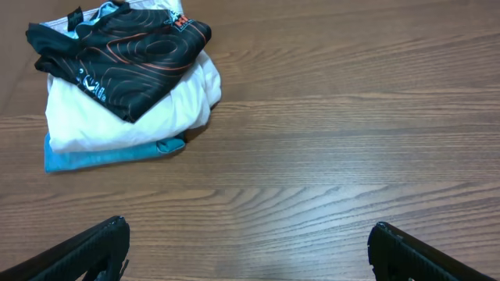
- Need the left-right offset of the fabric seen at [126, 55] wrt the fingertips. Answer in meters.
- 0.190 m left
- Up-down offset from the TCP line to the fabric seen at [126, 55], per the wrist camera? Answer in meters.
- 0.020 m up
- How far is the cloth seen at [68, 161] from the end effector fingertips? Answer in meters.
- 0.433 m
- Quick check: fingertips to the fabric seen at [126, 55], along the approach axis, how far? Answer in meters.
- 0.329 m
